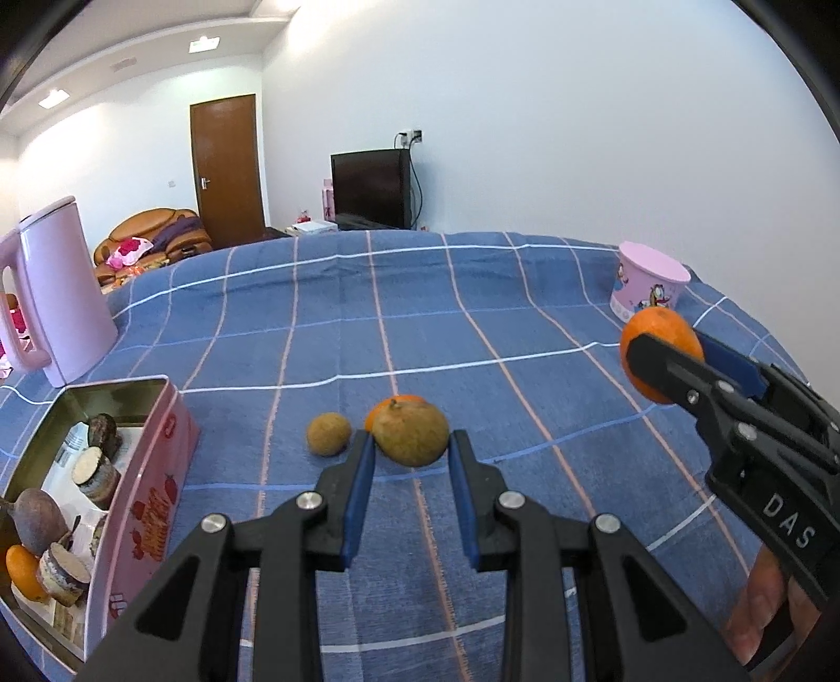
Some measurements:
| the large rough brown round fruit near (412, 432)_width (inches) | 1.1 |
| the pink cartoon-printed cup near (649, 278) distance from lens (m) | 0.274 |
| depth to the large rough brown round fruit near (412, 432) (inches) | 4.4 |
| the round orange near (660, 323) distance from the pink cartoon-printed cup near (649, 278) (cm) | 24.4 |
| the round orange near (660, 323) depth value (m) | 0.103 |
